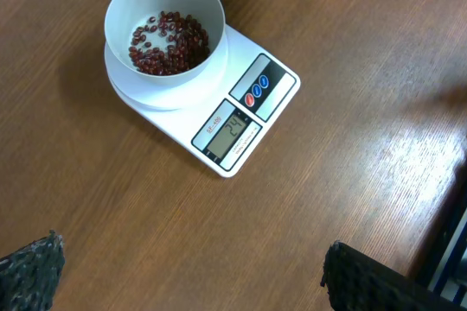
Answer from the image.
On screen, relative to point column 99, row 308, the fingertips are higher.
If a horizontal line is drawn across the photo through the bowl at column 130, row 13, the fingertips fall below it.
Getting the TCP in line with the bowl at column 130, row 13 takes 8 cm to the left and 8 cm up.
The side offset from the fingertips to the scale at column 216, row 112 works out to 2 cm to the right.
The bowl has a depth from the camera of 31 cm.
